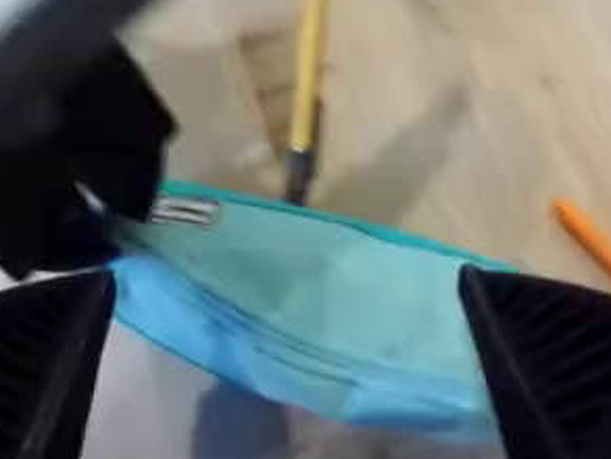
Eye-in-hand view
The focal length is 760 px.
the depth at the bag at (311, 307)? 318mm
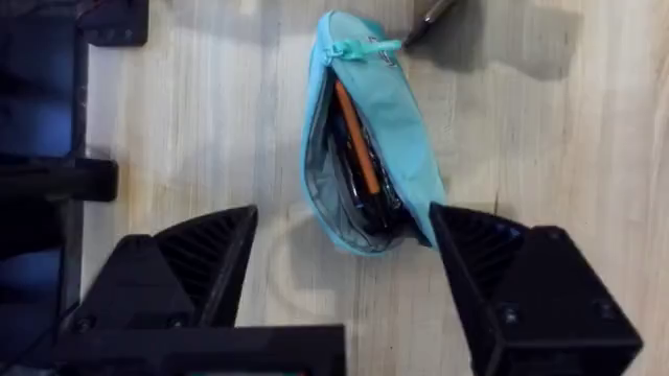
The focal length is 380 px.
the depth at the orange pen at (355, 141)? 350mm
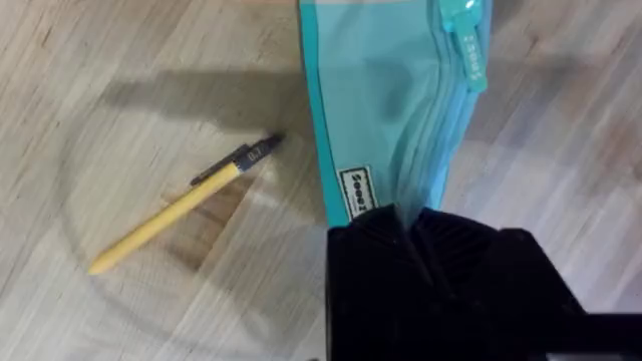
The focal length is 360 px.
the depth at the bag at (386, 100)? 198mm
